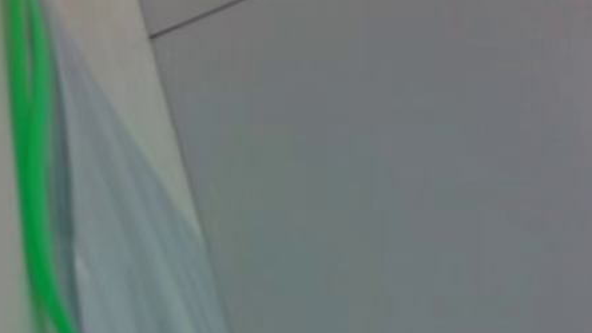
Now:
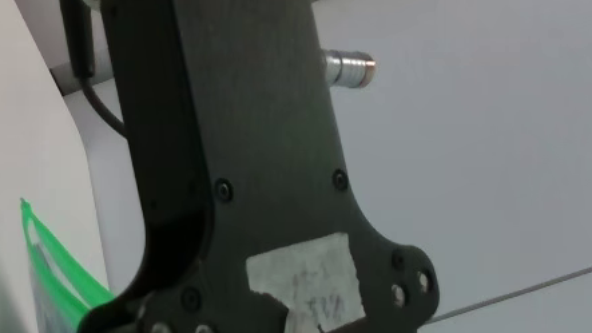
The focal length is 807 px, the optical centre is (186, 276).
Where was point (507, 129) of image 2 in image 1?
out of view
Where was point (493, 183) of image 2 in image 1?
out of view
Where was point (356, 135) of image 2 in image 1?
out of view
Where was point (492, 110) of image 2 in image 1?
out of view
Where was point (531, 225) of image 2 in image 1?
out of view
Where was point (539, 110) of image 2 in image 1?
out of view
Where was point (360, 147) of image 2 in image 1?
out of view
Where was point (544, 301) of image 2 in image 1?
out of view
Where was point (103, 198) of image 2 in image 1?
out of view
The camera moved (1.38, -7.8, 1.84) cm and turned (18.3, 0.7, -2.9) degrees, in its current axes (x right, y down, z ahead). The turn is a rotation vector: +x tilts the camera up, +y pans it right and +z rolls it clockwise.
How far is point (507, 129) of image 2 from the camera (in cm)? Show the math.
Same point in image 1: out of view, so can't triangulate
Depth by eye: about 54.0 cm
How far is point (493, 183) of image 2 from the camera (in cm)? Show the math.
Same point in image 1: out of view, so can't triangulate
Depth by eye: about 52.3 cm
